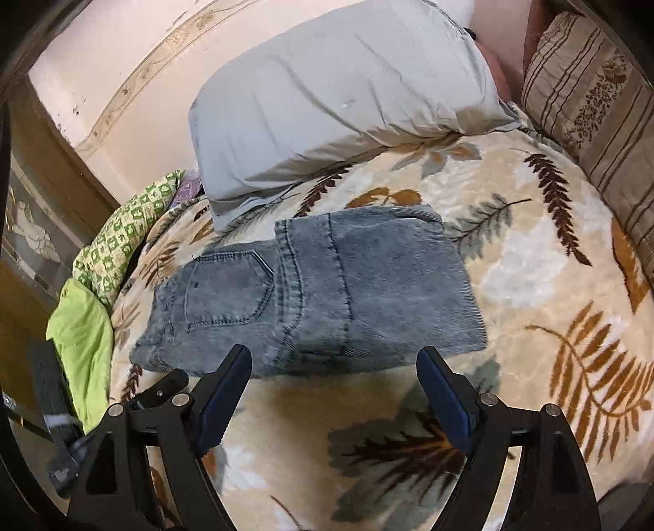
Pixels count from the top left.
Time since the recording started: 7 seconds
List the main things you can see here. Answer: folded jeans, pillow, striped cushion, leaf-patterned bedding, green fabrics, gripper fingers
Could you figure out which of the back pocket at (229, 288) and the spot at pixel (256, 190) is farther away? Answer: the spot at pixel (256, 190)
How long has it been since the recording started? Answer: 7 seconds
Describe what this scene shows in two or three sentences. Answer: A folded piece of denim lies on a bed covered with leaf-patterned fabric, with a plain pillow behind it and a striped cushion at the upper right. Green fabrics hang at the left edge of the bed. Two dark gripper fingers reach in from the bottom of the view.
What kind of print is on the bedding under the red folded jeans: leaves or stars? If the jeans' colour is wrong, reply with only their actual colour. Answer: Blue
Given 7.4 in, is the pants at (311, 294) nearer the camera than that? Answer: no
